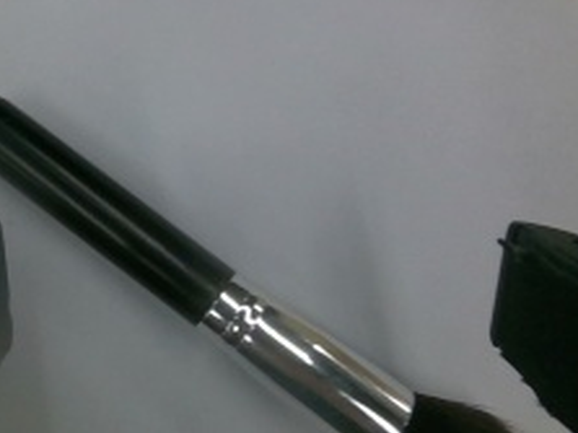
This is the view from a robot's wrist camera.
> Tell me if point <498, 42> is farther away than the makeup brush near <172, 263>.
Yes
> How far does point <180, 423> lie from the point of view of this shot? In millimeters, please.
It's 144 millimeters away.
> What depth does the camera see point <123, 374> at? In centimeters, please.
14.3 centimeters or so.
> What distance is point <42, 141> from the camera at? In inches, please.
5.1 inches.
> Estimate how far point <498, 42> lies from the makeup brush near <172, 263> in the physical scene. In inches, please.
It comes to 4.1 inches.
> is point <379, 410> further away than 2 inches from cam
Yes
